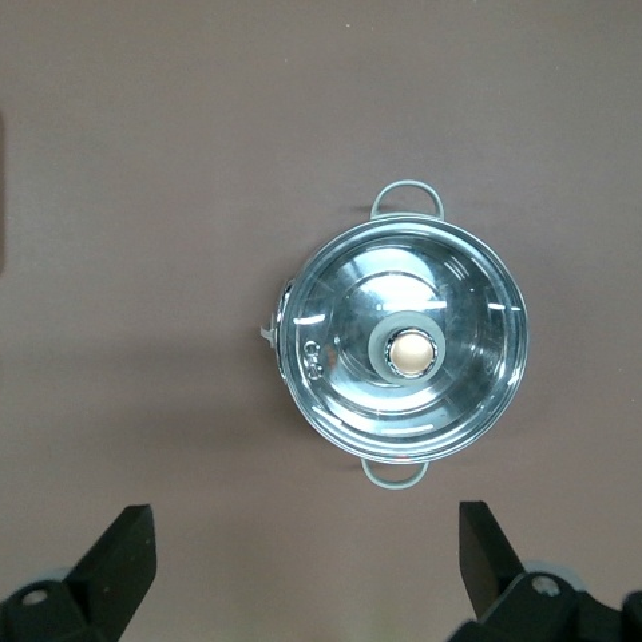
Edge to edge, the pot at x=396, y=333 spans 24.2 centimeters.
